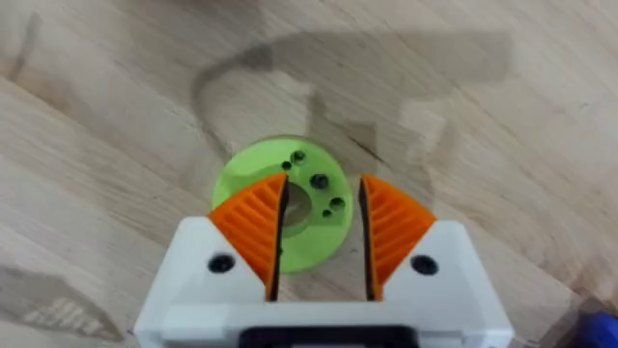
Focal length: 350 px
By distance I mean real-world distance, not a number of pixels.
**For the log: distance between the spot at column 171, row 161 and the spot at column 31, row 266? No need to be exact. Answer in a sentence.**
Measured point to point, the spot at column 171, row 161 and the spot at column 31, row 266 are 0.13m apart.

**Give me the depth of the spot at column 520, row 157. No need to be exact. Answer in a sentence.**
From where the picture was taken, the spot at column 520, row 157 is about 0.24m away.

**How far off is the spot at column 262, row 142 from whoever took this picture? No need to be exact. Answer in a sentence.**
From where the picture was taken, the spot at column 262, row 142 is about 0.22m away.

**depth of the spot at column 590, row 325
No need to be exact. Answer in a sentence.**
From the viewpoint of this photo, the spot at column 590, row 325 is 0.25m away.

**Distance of the spot at column 262, row 142 relative to the spot at column 441, row 103? No need to be exact. Answer in a sentence.**
The 3D distance between the spot at column 441, row 103 and the spot at column 262, row 142 comes to 0.12m.

**What distance is the spot at column 31, row 266 from the camera at? No need to be exact. Answer in a sentence.**
From the look of it, the spot at column 31, row 266 is 0.25m from the camera.

**Distance from the spot at column 590, row 325 to the spot at column 520, row 157? No need to be exact. Answer in a sentence.**
The segment joining the spot at column 520, row 157 and the spot at column 590, row 325 has a length of 0.13m.

**How far away does the spot at column 441, row 103 sit from the point where this was shot? No need to be exact. Answer in a sentence.**
From where the picture was taken, the spot at column 441, row 103 is about 0.23m away.

